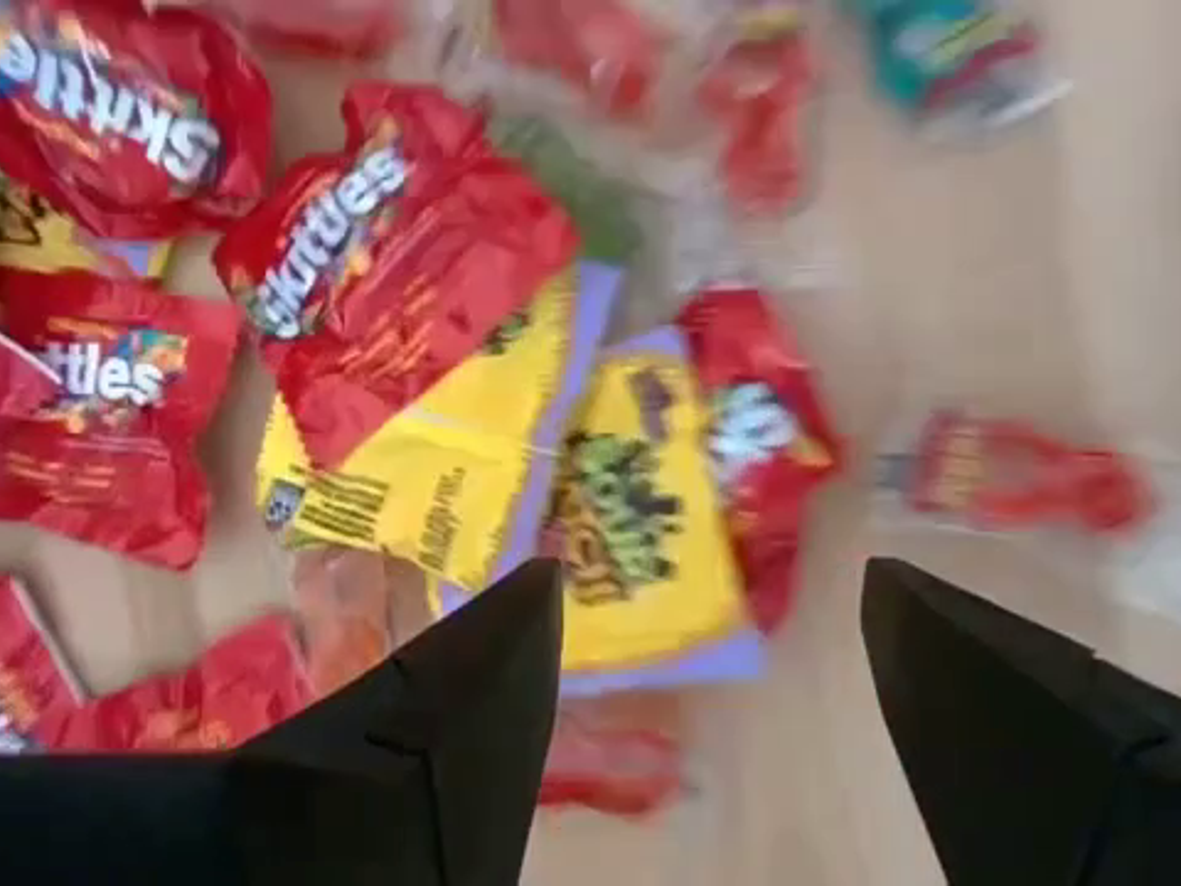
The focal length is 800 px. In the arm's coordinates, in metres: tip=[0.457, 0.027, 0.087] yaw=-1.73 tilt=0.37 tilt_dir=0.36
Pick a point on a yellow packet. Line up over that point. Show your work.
Yellow packet: at (434, 495)
Where the gripper would land: (746, 519)
Error right in the image ≈ -0.072 m
Error up in the image ≈ 0.004 m
Image right, in the arm's axes = (cos(yaw), sin(yaw)) = (cos(-1.73), sin(-1.73)) = (-0.159, -0.987)
Image up, in the arm's axes = (-sin(yaw), cos(yaw)) = (0.987, -0.159)
Move = error right · image right + error up · image up = -0.072 · (-0.159, -0.987) + 0.004 · (0.987, -0.159) = (0.015, 0.070) m
New position = tip + move = (0.457, 0.027) + (0.015, 0.070) = (0.472, 0.097) m
Length of the move = √(0.015² + 0.070²) = 0.072 m
Already lined up (within 0.02 m)? 0.072 ≥ 0.02, so no
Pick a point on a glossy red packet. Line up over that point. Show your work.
Glossy red packet: at (407, 237)
Where the gripper would land: (746, 519)
Error right in the image ≈ -0.077 m
Error up in the image ≈ 0.064 m
Image right, in the arm's axes = (cos(yaw), sin(yaw)) = (cos(-1.73), sin(-1.73)) = (-0.159, -0.987)
Image up, in the arm's axes = (-sin(yaw), cos(yaw)) = (0.987, -0.159)
Move = error right · image right + error up · image up = -0.077 · (-0.159, -0.987) + 0.064 · (0.987, -0.159) = (0.075, 0.066) m
New position = tip + move = (0.457, 0.027) + (0.075, 0.066) = (0.532, 0.093) m
Length of the move = √(0.075² + 0.066²) = 0.100 m
Already lined up (within 0.02 m)? 0.100 ≥ 0.02, so no
